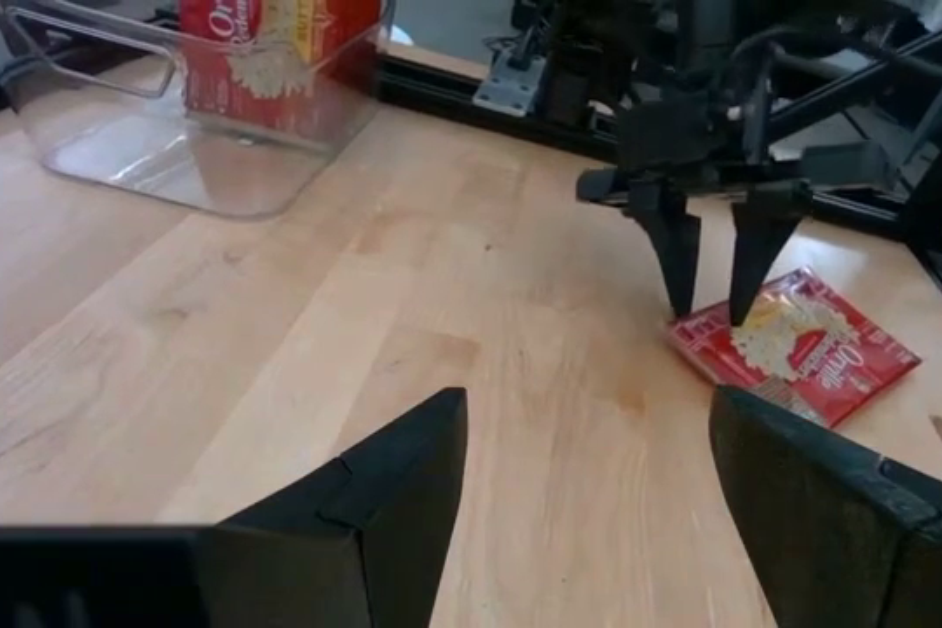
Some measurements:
Robot, how far are your fingertips from the popcorn bag at (x=283, y=86) in cm? Roughly is fine. Answer: Right now, the popcorn bag at (x=283, y=86) is 35 cm from the gripper tips.
Robot, how far are your fingertips from the red packet at (x=810, y=356) in cm? Roughly is fine. Answer: Right now, the red packet at (x=810, y=356) is 28 cm from the gripper tips.
Robot, how far are your fingertips from the basket at (x=143, y=124) in cm? Roughly is fine. Answer: Right now, the basket at (x=143, y=124) is 42 cm from the gripper tips.
